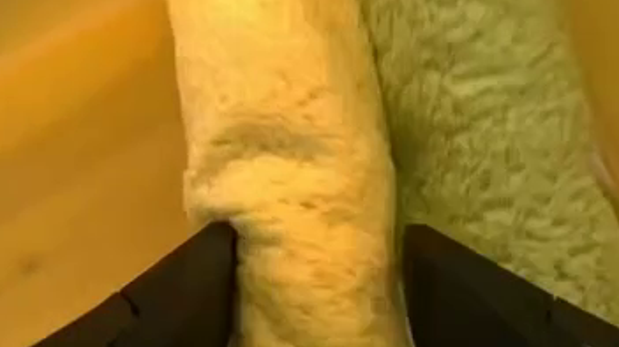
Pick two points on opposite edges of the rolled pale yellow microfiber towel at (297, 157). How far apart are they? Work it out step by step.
Real size ≈ 3.8 cm
Endpoints: (186, 168), (389, 148)
Apparent size = √((389 - 186)² + (168 - 148)²) = 204 px
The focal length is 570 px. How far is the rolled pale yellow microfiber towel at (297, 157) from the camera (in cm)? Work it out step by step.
Distance = focal length · real size / apparent size = 570 · 3.8 / 204 = 10.6 cm
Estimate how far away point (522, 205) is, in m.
0.103
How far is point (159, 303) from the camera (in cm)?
7.1
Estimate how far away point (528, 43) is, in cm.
10.6
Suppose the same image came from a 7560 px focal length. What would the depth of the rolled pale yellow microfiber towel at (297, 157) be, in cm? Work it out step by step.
Distance = focal length · real size / apparent size = 7560 · 3.8 / 204 = 140.8 cm
